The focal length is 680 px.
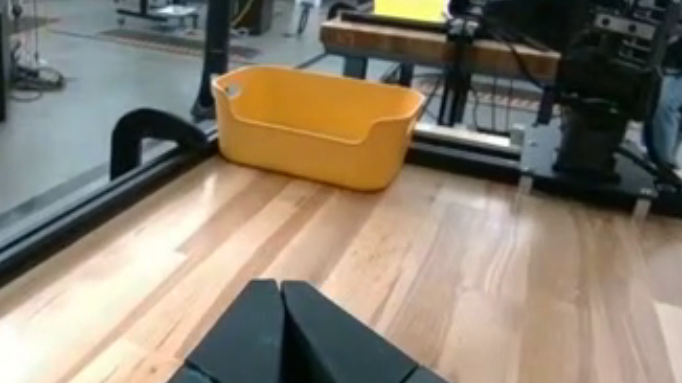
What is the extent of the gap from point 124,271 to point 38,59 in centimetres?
468.4

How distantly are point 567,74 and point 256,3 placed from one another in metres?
5.645

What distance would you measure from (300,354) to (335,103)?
2.320 ft

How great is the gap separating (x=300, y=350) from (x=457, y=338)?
0.386m

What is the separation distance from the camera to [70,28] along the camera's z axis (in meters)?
5.637

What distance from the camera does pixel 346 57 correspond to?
1.842 metres

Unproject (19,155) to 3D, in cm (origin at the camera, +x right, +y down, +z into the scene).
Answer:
(-150.6, -16.8, 298.1)

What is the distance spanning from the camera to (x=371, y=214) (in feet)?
2.056

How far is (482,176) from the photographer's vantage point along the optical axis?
765 mm

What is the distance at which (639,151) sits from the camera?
0.790 metres

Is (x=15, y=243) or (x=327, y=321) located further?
(x=15, y=243)

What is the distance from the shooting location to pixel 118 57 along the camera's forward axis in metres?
5.045

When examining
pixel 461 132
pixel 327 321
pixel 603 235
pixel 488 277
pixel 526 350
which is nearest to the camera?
pixel 327 321

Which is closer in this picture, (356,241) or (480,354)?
(480,354)

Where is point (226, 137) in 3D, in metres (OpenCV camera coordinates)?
(-0.119, -0.056, 0.689)

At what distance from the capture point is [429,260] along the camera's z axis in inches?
21.89

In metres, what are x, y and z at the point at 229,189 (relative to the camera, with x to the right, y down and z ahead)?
(-0.108, -0.002, 0.638)

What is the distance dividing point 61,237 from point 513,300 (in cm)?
33.5

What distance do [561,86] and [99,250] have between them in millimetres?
484

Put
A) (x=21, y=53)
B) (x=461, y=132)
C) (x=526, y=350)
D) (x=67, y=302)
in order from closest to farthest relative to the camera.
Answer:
(x=67, y=302) < (x=526, y=350) < (x=461, y=132) < (x=21, y=53)

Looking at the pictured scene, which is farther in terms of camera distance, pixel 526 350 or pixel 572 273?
pixel 572 273

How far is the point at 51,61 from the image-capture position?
470.2 centimetres

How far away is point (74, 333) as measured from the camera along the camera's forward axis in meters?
0.387
